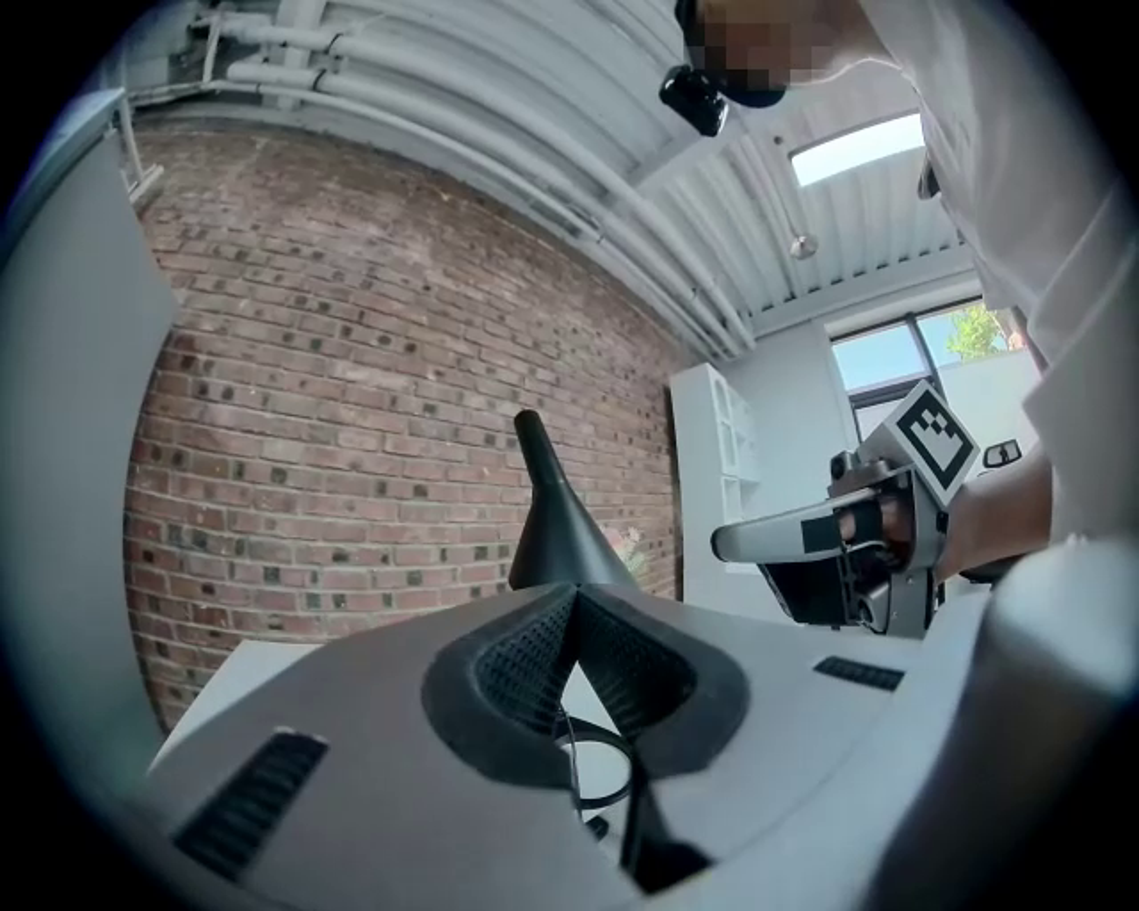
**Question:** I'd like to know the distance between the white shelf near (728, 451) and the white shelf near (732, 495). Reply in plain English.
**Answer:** In the real scene, the white shelf near (728, 451) and the white shelf near (732, 495) are separated by 10.2 inches, point to point.

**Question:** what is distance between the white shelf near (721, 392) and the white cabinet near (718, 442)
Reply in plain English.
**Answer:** distance from the white shelf near (721, 392) to the white cabinet near (718, 442) is roughly 15.9 inches

